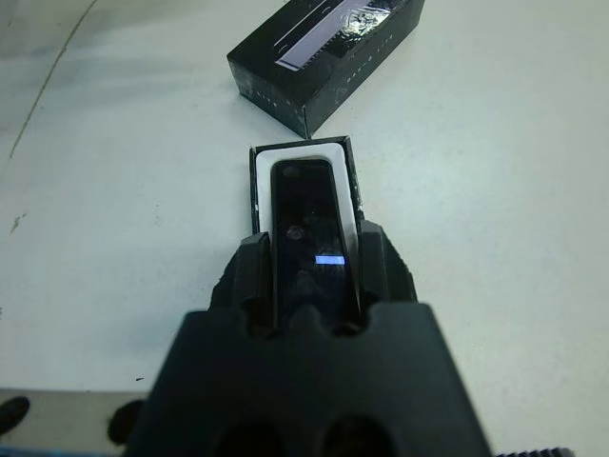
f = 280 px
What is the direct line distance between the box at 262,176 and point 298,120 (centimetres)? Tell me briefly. They're about 4.0 centimeters apart.
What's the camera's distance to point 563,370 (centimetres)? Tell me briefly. 11.8 centimeters or so.
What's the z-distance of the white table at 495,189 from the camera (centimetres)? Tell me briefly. Somewhere near 14.1 centimeters.
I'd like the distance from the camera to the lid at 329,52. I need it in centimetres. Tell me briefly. About 13.8 centimeters.
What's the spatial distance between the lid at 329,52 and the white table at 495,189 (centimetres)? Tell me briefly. My estimate is 10.6 centimeters.
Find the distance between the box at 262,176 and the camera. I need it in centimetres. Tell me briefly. It's about 12.5 centimeters away.
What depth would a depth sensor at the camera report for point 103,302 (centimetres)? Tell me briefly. It's roughly 13.6 centimeters from the lens.
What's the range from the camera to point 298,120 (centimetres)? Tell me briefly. It's roughly 14.3 centimeters from the lens.
